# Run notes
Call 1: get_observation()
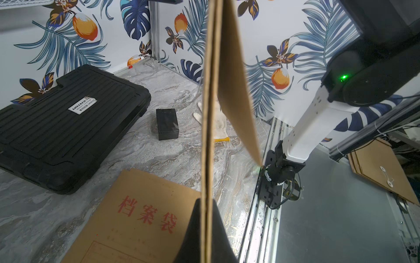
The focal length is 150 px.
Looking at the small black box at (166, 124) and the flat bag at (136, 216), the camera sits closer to the flat bag.
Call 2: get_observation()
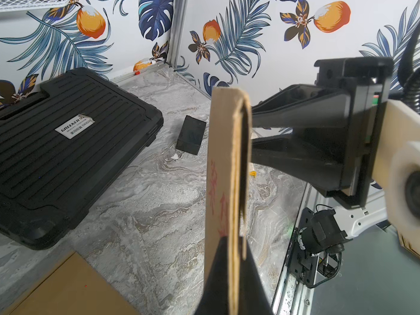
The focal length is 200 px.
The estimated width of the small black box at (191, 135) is 0.071 m.
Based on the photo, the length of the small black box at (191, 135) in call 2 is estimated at 0.112 m.
